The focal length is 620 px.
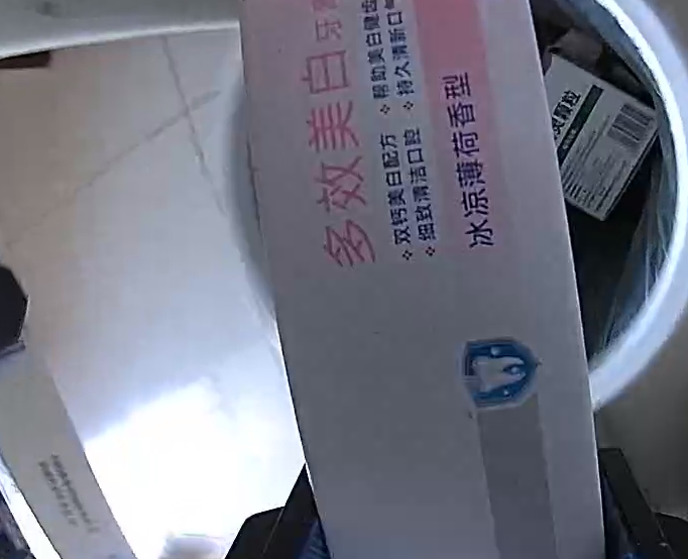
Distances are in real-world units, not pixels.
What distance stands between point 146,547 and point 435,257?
1253 mm

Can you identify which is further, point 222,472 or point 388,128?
point 222,472

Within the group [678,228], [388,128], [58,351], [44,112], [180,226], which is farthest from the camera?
[58,351]

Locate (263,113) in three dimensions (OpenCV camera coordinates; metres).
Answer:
(-0.013, -0.026, 0.095)

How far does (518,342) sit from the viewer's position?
0.09m

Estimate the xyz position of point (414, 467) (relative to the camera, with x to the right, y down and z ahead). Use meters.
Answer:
(0.010, 0.029, 0.094)

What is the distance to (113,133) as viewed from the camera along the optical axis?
81.4 centimetres

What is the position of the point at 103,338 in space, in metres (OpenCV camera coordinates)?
(-0.397, 0.091, 0.967)

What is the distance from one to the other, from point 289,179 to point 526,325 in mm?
42

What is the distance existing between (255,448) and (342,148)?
782mm

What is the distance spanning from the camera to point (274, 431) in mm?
789

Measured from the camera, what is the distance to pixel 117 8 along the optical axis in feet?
1.34

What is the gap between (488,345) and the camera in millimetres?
90

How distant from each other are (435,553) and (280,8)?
9.1cm

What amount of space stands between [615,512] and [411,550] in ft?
0.11

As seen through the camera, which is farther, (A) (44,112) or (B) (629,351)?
(A) (44,112)

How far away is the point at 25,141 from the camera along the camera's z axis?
962 millimetres

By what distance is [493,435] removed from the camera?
0.09m

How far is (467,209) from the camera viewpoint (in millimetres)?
89

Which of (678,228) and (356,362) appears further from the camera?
(678,228)

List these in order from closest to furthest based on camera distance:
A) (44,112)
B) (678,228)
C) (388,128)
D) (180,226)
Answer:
1. (388,128)
2. (678,228)
3. (180,226)
4. (44,112)

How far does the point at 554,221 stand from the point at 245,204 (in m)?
0.28

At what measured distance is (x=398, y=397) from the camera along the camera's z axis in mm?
94
